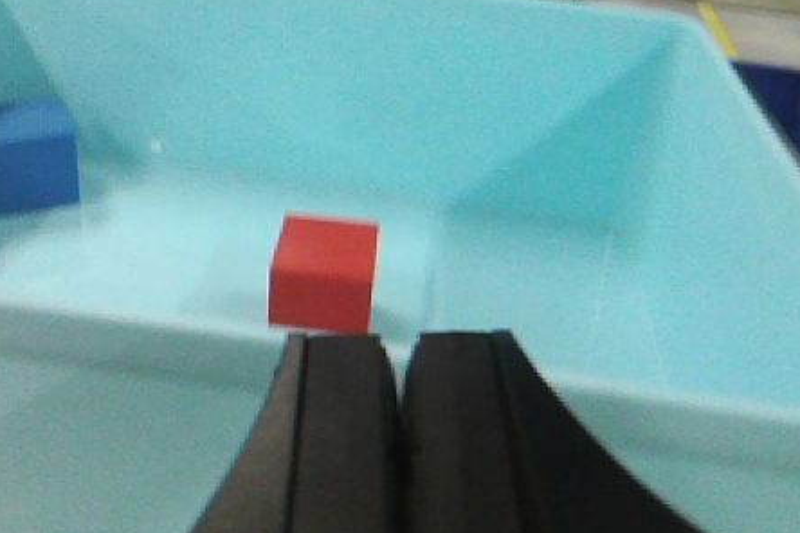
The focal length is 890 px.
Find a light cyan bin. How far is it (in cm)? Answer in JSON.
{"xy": [45, 379], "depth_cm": 18.5}
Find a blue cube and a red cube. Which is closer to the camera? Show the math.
Blue cube: pixel (26, 139), depth ≈ 35.7 cm
Red cube: pixel (321, 278), depth ≈ 29.8 cm
Comparison: 29.8 < 35.7
Closer: red cube
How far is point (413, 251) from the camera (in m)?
0.381
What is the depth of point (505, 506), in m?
0.080
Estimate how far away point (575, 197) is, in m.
0.408
